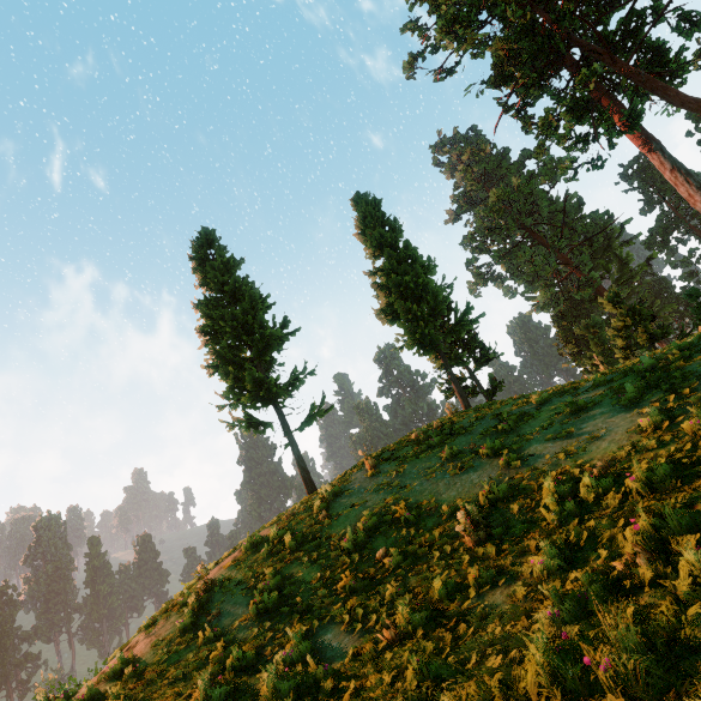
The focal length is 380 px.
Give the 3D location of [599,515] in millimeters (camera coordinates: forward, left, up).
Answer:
(5866, -3791, -2532)

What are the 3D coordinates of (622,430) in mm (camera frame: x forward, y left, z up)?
(8207, -5755, -1717)

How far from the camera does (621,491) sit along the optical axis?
6.03 m

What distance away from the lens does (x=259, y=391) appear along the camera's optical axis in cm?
1669

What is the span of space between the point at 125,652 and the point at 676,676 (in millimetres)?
12142

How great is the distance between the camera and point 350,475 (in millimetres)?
14518

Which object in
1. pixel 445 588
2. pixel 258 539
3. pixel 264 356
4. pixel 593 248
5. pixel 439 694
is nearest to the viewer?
pixel 439 694

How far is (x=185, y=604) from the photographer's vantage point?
10388 mm

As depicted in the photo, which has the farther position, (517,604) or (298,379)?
(298,379)

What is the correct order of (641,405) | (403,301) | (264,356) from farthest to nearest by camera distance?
1. (403,301)
2. (264,356)
3. (641,405)

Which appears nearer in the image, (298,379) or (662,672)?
(662,672)

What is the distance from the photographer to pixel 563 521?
636 centimetres

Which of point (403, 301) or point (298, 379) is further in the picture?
point (403, 301)

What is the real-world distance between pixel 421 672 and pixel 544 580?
80.5 inches

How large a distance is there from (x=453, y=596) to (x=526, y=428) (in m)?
6.66

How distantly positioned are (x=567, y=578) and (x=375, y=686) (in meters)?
2.72

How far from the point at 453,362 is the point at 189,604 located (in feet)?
53.3

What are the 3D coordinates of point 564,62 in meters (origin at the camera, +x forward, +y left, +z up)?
(25.84, -14.02, 18.82)

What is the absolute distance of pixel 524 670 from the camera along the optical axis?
3310 mm

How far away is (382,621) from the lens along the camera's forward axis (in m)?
6.26

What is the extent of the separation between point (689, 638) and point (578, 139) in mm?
23901

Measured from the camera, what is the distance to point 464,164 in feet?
228

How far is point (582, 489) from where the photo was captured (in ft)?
21.8
